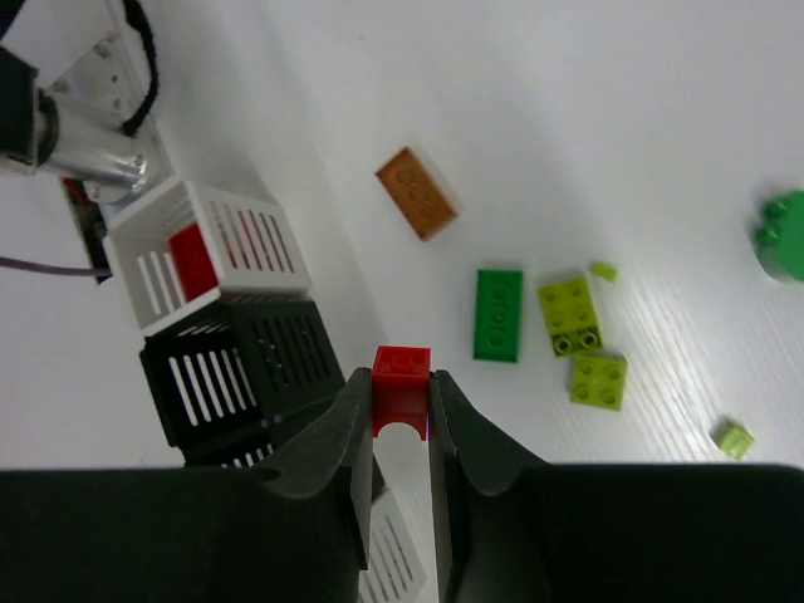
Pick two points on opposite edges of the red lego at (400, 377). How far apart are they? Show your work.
True size ≈ 2.2 cm
Edge pixels: (399, 423), (402, 347)
Apparent size = sqrt((402 - 399)^2 + (423 - 347)^2) = 76 px
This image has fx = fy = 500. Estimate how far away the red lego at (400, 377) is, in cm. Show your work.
Depth = focal length * true size / apparent size = 500 * 2.2 / 76 = 14.5 cm
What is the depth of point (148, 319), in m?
0.336
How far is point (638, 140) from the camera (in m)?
0.315
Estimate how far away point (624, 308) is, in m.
0.321
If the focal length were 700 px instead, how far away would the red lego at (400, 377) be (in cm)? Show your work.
Depth = focal length * true size / apparent size = 700 * 2.2 / 76 = 20.3 cm
